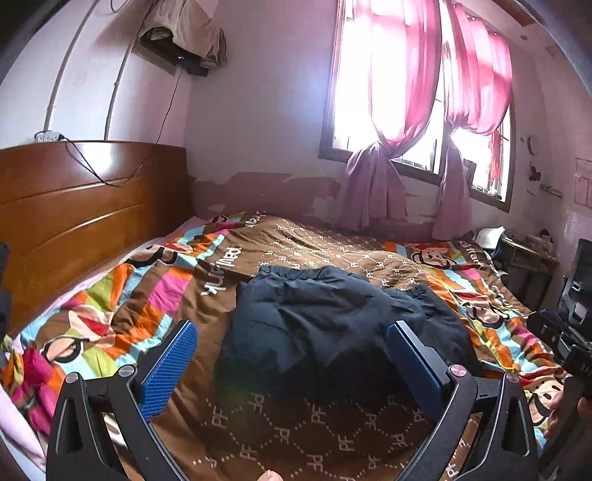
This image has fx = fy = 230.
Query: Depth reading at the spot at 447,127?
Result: It's about 1147 millimeters away.
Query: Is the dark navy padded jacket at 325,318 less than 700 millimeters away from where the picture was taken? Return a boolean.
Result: true
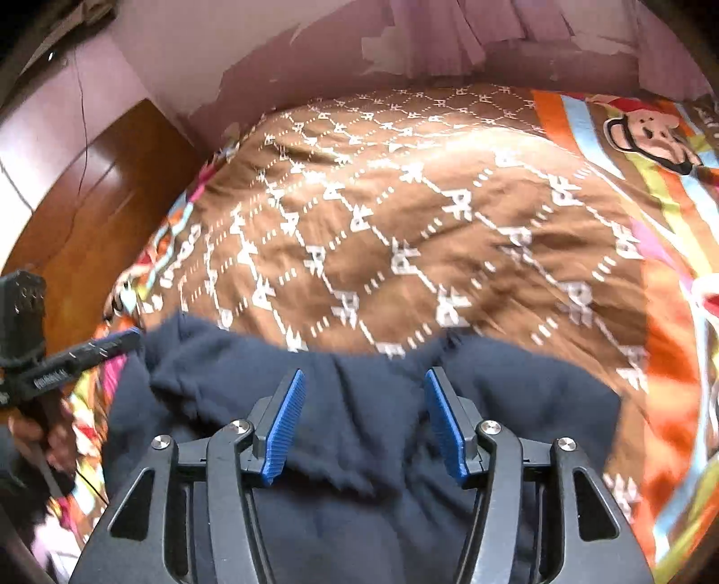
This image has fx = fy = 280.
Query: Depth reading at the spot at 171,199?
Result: It's about 848 millimeters away.
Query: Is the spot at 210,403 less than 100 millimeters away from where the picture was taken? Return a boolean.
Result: false
